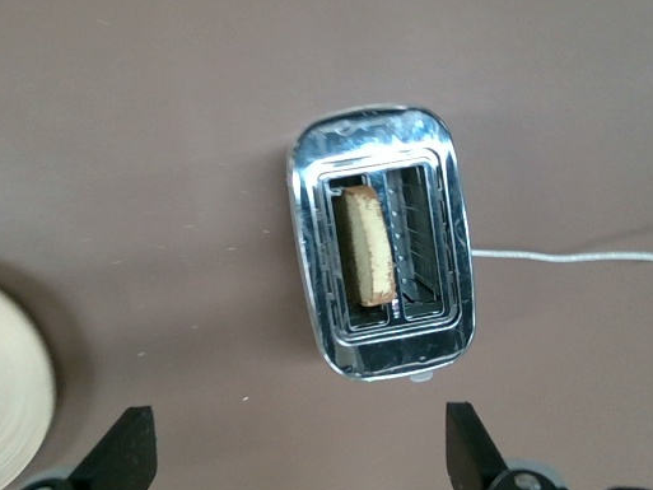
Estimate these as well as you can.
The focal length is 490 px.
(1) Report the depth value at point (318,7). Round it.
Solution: Depth: 58 centimeters.
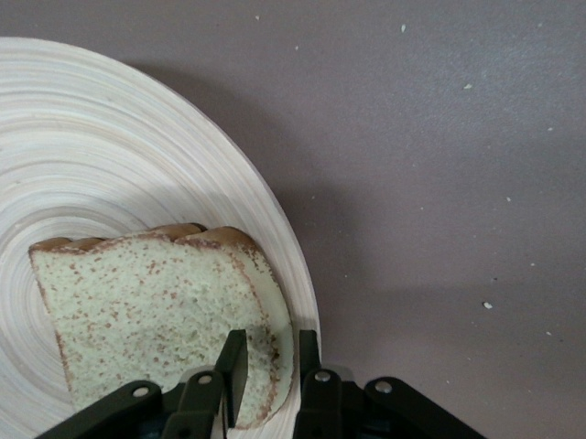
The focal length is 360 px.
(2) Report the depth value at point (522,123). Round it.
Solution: Depth: 17 centimeters.
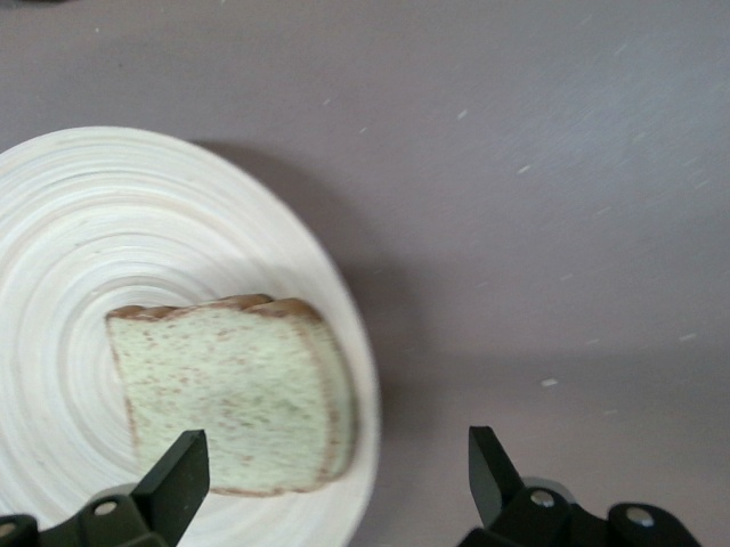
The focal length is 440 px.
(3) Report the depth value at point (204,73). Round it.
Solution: Depth: 25 centimeters.
